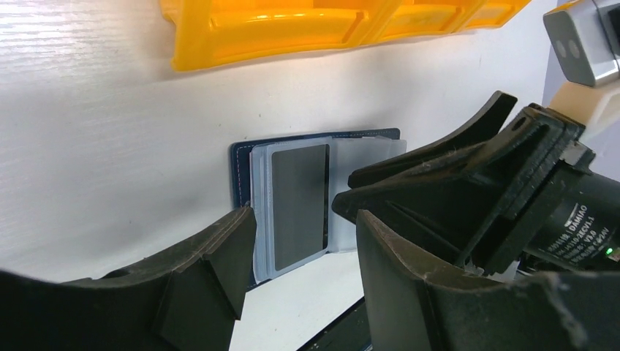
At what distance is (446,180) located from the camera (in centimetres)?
16.8

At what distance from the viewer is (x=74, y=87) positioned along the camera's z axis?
138mm

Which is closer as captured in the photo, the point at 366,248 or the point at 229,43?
the point at 366,248

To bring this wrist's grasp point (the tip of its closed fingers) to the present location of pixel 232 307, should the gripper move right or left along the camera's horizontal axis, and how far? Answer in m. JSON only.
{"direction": "left", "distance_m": 0.024}

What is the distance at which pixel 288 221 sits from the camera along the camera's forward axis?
0.226 meters

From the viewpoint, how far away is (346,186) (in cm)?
25.8

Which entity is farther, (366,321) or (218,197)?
(366,321)

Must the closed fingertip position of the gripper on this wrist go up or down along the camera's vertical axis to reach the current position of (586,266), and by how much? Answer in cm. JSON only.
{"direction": "down", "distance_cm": 3.0}

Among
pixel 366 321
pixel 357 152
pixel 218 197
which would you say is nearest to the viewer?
pixel 218 197

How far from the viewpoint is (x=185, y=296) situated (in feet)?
0.240

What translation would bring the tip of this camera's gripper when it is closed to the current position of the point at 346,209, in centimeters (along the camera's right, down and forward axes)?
(2.5, 0.3, 5.1)

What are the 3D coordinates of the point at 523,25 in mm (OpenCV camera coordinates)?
(314, -230, 470)

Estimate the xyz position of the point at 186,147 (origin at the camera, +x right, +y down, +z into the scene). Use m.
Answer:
(-0.071, -0.018, 0.176)

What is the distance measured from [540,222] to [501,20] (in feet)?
0.876

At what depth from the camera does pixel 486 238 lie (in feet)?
0.573

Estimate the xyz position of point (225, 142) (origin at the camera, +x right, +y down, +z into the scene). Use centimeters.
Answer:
(-5.4, -2.2, 19.1)

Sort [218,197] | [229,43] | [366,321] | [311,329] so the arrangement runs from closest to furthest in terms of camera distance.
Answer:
[229,43]
[218,197]
[311,329]
[366,321]

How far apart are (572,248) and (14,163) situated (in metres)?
0.263

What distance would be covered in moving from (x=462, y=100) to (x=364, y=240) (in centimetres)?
33.5

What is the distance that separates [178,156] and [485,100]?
41.2 cm

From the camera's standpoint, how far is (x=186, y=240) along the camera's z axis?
0.327 feet

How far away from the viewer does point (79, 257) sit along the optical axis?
0.153m

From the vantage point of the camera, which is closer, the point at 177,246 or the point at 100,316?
the point at 100,316

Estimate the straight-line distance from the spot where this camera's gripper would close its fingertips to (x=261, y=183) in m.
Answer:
0.065

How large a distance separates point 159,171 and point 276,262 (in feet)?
0.334

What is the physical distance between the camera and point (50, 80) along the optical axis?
132 mm

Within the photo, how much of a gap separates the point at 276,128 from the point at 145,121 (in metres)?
0.081
